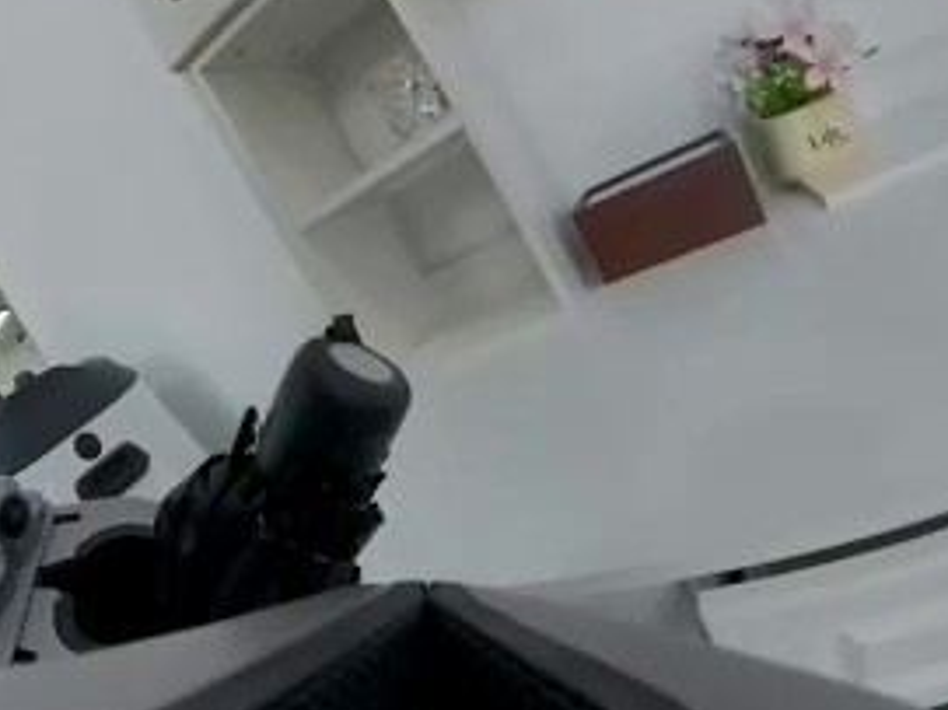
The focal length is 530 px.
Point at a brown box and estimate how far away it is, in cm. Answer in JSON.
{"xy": [694, 197], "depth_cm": 54.3}
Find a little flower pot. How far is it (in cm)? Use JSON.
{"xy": [820, 148], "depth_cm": 50.2}
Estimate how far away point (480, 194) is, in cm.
80.5
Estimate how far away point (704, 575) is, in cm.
23.2
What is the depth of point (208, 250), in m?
1.032
